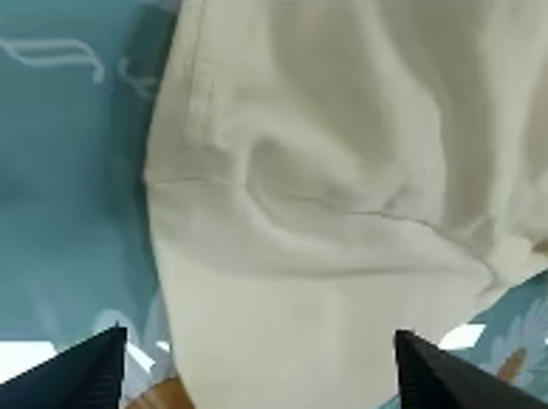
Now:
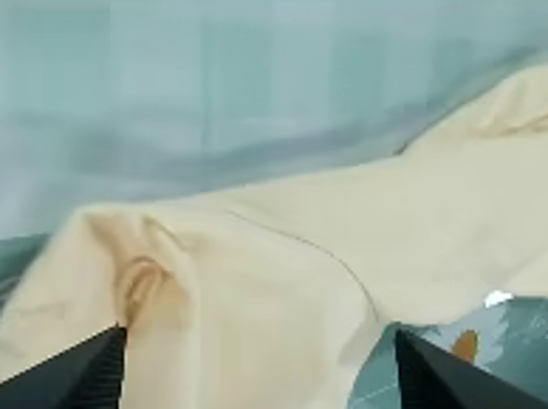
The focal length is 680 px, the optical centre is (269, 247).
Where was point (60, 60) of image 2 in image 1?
out of view
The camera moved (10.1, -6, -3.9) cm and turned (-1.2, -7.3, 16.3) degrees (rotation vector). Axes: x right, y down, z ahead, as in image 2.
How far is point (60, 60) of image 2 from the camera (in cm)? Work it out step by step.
Same point in image 1: out of view, so can't triangulate
Depth ~ 23.6 cm
